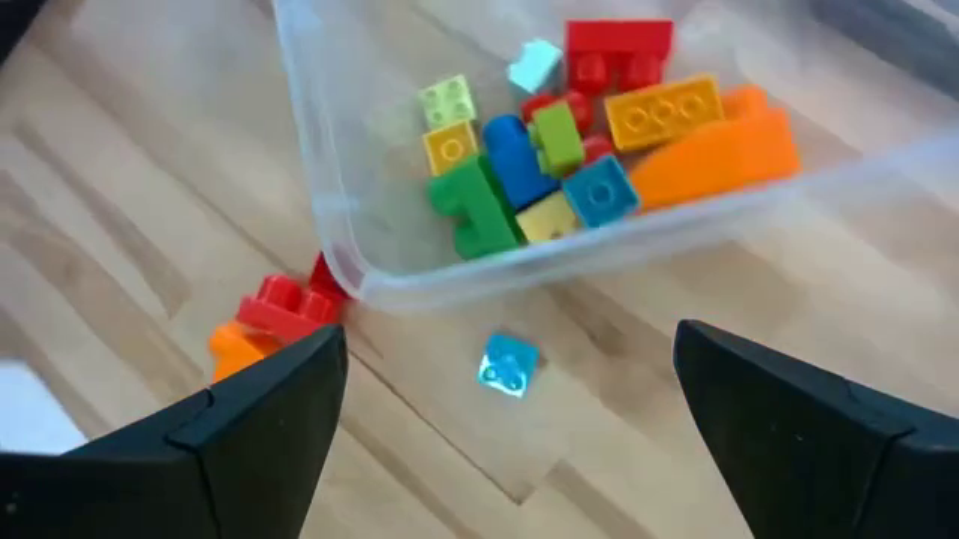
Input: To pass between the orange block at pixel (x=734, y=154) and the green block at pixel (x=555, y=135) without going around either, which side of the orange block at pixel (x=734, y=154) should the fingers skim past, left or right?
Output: left
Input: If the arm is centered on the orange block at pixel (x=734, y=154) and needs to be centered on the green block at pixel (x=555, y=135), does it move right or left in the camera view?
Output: left
